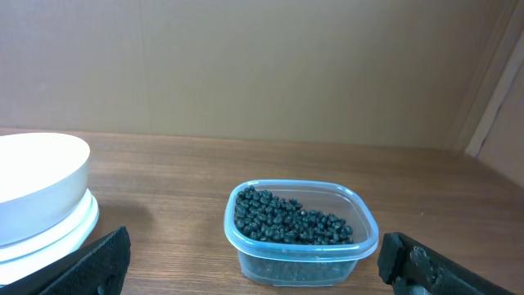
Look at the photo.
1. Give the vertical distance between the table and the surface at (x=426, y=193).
0.0 centimeters
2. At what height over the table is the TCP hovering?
18.9 centimeters
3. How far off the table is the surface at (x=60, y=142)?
9.6 centimeters
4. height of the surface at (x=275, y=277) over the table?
2.5 centimeters
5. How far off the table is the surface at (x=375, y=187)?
0.0 centimeters
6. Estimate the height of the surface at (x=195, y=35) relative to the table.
22.3 centimeters
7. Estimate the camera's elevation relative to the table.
26.2 centimeters
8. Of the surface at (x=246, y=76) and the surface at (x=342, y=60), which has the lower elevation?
The surface at (x=246, y=76)
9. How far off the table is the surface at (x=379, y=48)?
22.4 centimeters
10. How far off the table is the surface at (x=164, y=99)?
8.6 centimeters
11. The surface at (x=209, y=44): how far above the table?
20.9 centimeters
